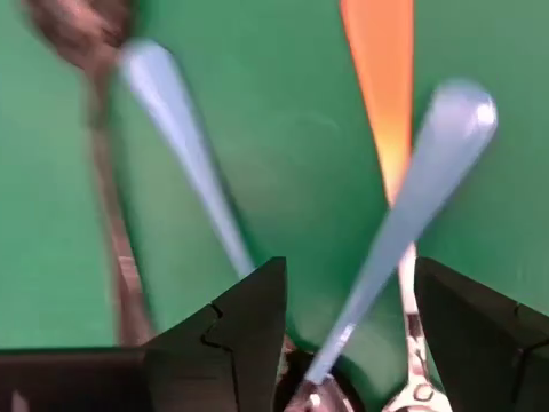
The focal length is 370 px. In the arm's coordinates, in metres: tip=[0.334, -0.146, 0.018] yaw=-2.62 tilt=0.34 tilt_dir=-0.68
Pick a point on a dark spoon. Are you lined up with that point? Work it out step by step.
Dark spoon: pixel (102, 136)
Going straight down, the gripper lands at: (353, 262)
Error right in the picture ≈ -0.092 m
Error up in the picture ≈ 0.045 m
Picture right, in the arm's axes = (cos(yaw), sin(yaw)) = (cos(-2.62), sin(-2.62)) = (-0.867, -0.498)
Picture up, in the arm's axes = (-sin(yaw), cos(yaw)) = (0.498, -0.867)
Move = error right × picture right + error up × picture up = -0.092 × (-0.867, -0.498) + 0.045 × (0.498, -0.867) = (0.102, 0.007) m
Goal = tip + move = (0.334, -0.146) + (0.102, 0.007) = (0.436, -0.139) m
Length of the move = √(0.102² + 0.007²) = 0.102 m
Lined up (within 0.02 m)? 0.102 ≥ 0.02, so no
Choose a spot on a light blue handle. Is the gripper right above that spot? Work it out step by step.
Light blue handle: pixel (406, 218)
Going straight down, the gripper lands at: (353, 262)
Error right in the picture ≈ 0.017 m
Error up in the picture ≈ 0.016 m
Picture right, in the arm's axes = (cos(yaw), sin(yaw)) = (cos(-2.62), sin(-2.62)) = (-0.867, -0.498)
Picture up, in the arm's axes = (-sin(yaw), cos(yaw)) = (0.498, -0.867)
Move = error right × picture right + error up × picture up = 0.017 × (-0.867, -0.498) + 0.016 × (0.498, -0.867) = (-0.007, -0.022) m
Goal = tip + move = (0.334, -0.146) + (-0.007, -0.022) = (0.327, -0.168) m
Length of the move = √((-0.007)² + (-0.022)²) = 0.023 m
Lined up (within 0.02 m)? 0.023 ≥ 0.02, so no
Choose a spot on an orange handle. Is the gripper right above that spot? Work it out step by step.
Orange handle: pixel (382, 69)
Going straight down, the gripper lands at: (353, 262)
Error right in the picture ≈ 0.009 m
Error up in the picture ≈ 0.064 m
Picture right, in the arm's axes = (cos(yaw), sin(yaw)) = (cos(-2.62), sin(-2.62)) = (-0.867, -0.498)
Picture up, in the arm's axes = (-sin(yaw), cos(yaw)) = (0.498, -0.867)
Move = error right × picture right + error up × picture up = 0.009 × (-0.867, -0.498) + 0.064 × (0.498, -0.867) = (0.024, -0.060) m
Goal = tip + move = (0.334, -0.146) + (0.024, -0.060) = (0.358, -0.206) m
Length of the move = √(0.024² + (-0.060)²) = 0.065 m
Lined up (within 0.02 m)? 0.065 ≥ 0.02, so no
